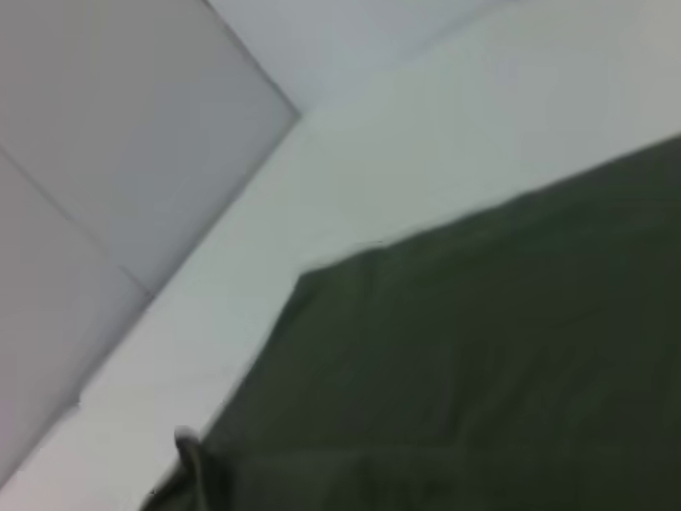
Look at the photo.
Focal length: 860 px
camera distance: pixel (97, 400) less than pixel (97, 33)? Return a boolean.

true

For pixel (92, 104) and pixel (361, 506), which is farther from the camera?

pixel (92, 104)

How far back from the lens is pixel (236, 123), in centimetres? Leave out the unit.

123.5

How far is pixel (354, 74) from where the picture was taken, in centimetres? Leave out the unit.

123.4

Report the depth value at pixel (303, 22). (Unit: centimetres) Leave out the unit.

119.7

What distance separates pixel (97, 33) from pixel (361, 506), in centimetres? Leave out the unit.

82.0

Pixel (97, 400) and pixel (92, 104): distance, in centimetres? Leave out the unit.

37.7

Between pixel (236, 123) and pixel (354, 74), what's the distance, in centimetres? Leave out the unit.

18.3

